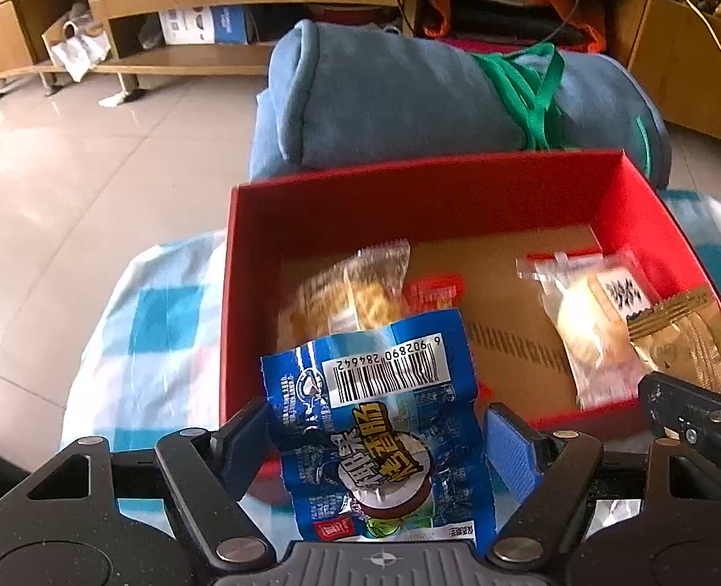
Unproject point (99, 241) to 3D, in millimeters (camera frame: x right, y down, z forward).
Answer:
(-462, -93, 736)

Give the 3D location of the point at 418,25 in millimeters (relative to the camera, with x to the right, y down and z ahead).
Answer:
(98, -482, 745)

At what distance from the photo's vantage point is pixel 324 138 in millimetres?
303

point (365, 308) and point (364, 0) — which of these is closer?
point (365, 308)

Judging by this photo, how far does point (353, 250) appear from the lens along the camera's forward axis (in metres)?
0.34

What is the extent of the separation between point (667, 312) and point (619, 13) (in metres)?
0.85

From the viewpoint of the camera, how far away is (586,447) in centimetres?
9.0

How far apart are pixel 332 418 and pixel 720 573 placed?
0.11 m

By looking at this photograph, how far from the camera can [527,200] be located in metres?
0.32

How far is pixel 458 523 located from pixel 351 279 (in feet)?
0.51

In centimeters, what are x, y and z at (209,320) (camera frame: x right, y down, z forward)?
(-10.4, 1.8, 31.2)

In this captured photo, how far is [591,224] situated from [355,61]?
224 mm

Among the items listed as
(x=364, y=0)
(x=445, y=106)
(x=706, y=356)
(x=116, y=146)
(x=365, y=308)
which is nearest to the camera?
(x=706, y=356)

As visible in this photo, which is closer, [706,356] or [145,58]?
[706,356]

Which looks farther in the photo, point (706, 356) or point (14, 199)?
point (14, 199)

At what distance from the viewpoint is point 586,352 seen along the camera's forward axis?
242 millimetres

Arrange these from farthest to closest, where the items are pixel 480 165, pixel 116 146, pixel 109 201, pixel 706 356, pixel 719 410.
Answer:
1. pixel 116 146
2. pixel 109 201
3. pixel 480 165
4. pixel 706 356
5. pixel 719 410

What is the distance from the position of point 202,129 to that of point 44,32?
2.334 feet

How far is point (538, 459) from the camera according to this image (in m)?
0.10

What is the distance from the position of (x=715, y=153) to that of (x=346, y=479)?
1180 mm

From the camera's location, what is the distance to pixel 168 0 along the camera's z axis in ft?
2.47

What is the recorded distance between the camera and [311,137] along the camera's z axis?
303 millimetres

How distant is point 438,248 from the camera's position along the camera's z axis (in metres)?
0.34
